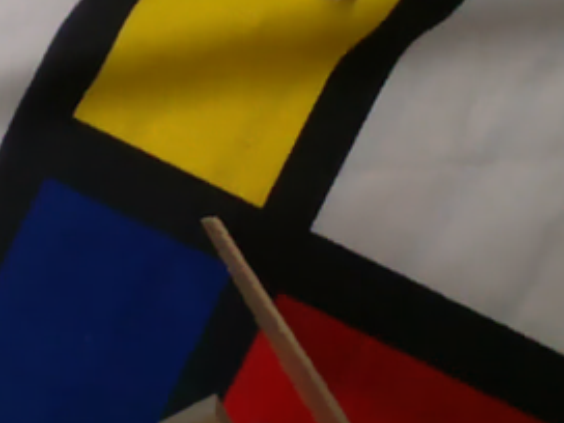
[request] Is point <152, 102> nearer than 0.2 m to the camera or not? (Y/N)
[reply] N
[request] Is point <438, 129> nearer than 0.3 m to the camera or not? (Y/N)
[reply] N
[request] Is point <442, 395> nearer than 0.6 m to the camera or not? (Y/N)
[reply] Y
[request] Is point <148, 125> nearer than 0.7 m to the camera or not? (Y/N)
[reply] Y
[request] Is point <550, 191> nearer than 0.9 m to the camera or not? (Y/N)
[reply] Y
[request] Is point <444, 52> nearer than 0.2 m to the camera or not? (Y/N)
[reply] N
